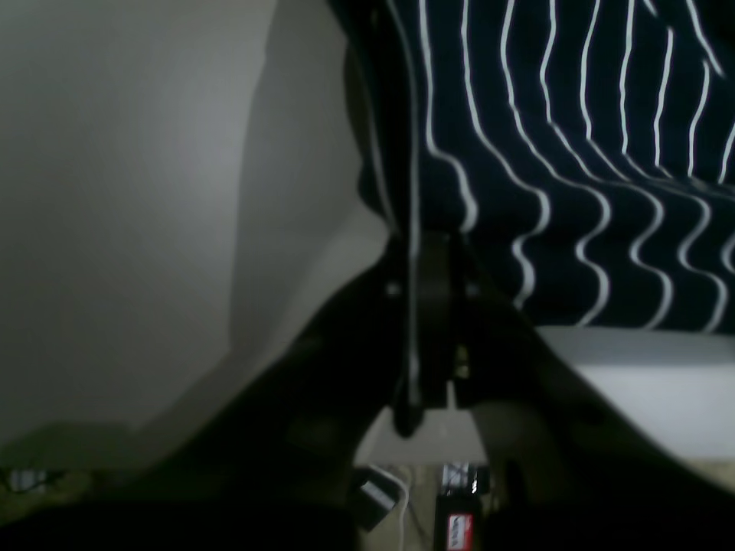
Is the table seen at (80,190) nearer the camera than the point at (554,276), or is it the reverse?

point at (554,276)

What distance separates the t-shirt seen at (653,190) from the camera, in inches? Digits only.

7.1

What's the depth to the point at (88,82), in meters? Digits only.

0.202

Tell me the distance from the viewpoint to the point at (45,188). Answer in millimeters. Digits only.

201

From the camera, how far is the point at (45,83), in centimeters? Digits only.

19.9

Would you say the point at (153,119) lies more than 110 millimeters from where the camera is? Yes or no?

yes

